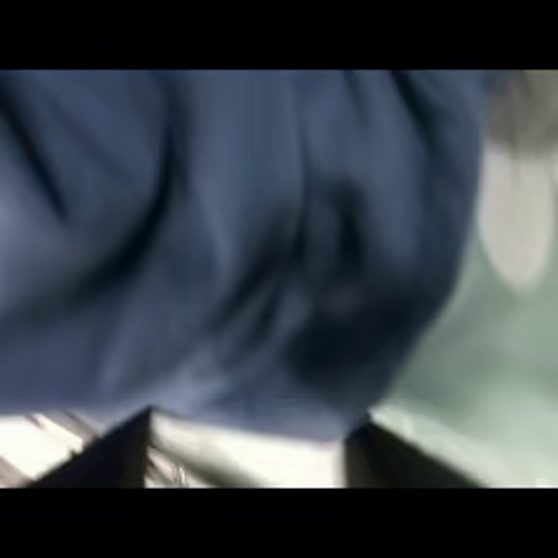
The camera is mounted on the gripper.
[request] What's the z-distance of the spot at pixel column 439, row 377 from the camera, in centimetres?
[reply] 15.1
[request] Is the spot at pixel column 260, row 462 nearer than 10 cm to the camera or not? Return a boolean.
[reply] false
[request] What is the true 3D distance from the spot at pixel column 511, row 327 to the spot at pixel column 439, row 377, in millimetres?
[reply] 27
